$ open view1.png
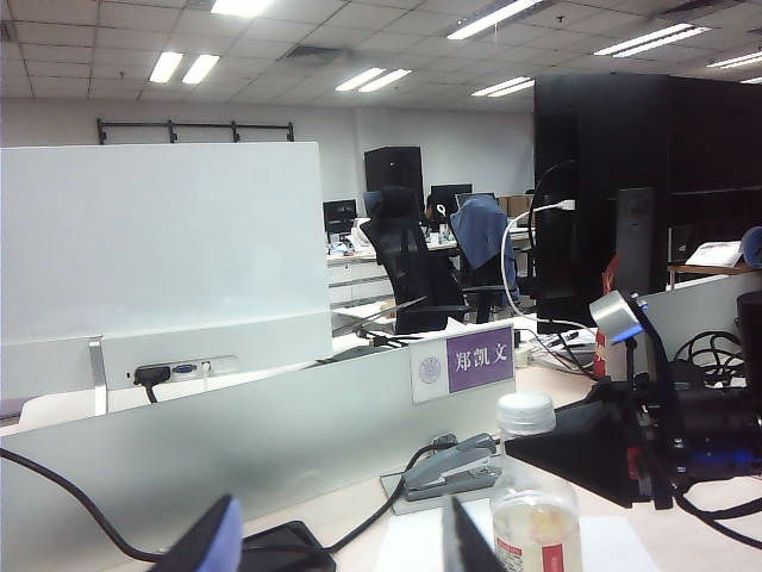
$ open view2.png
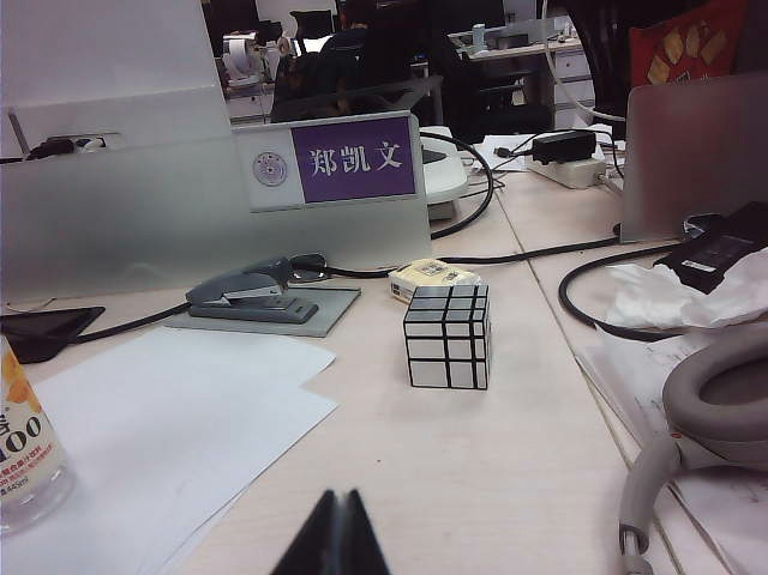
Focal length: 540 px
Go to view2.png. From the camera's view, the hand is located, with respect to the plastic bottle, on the right.
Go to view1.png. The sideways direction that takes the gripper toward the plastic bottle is right.
